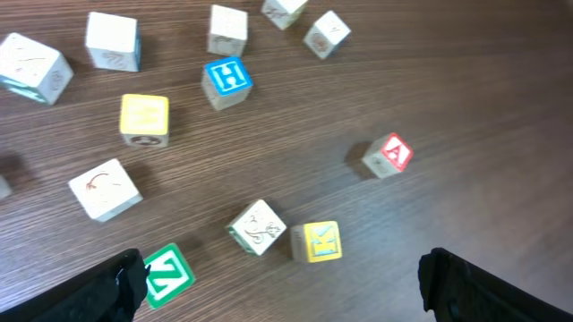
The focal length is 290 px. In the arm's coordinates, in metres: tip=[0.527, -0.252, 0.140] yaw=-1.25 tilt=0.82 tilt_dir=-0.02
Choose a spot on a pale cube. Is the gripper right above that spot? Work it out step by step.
Pale cube: pixel (104, 189)
Spot straight below the gripper: (220, 256)
Gap right in the image ≈ -0.083 m
Gap up in the image ≈ 0.041 m
Image right, in the arm's axes = (cos(yaw), sin(yaw)) = (cos(-1.25), sin(-1.25)) = (0.315, -0.949)
Image up, in the arm's axes = (-sin(yaw), cos(yaw)) = (0.949, 0.315)
Move = gap right · image right + gap up · image up = -0.083 · (0.315, -0.949) + 0.041 · (0.949, 0.315) = (0.013, 0.092) m
New position = tip + move = (0.527, -0.252) + (0.013, 0.092) = (0.540, -0.160) m
Length of the move = √(0.013² + 0.092²) = 0.093 m
Lined up (within 0.02 m)? 0.093 ≥ 0.02, so no
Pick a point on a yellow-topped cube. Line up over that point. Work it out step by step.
Yellow-topped cube: pixel (144, 121)
Spot straight below the gripper: (220, 256)
Gap right in the image ≈ -0.066 m
Gap up in the image ≈ 0.093 m
Image right, in the arm's axes = (cos(yaw), sin(yaw)) = (cos(-1.25), sin(-1.25)) = (0.315, -0.949)
Image up, in the arm's axes = (-sin(yaw), cos(yaw)) = (0.949, 0.315)
Move = gap right · image right + gap up · image up = -0.066 · (0.315, -0.949) + 0.093 · (0.949, 0.315) = (0.067, 0.092) m
New position = tip + move = (0.527, -0.252) + (0.067, 0.092) = (0.594, -0.160) m
Length of the move = √(0.067² + 0.092²) = 0.114 m
Already lined up (within 0.02 m)? 0.114 ≥ 0.02, so no
